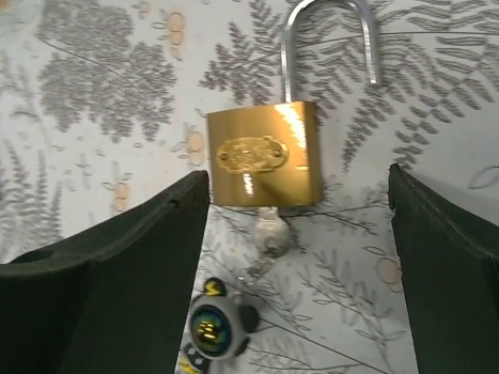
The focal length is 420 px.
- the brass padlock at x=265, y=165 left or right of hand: left
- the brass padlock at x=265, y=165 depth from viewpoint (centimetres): 16
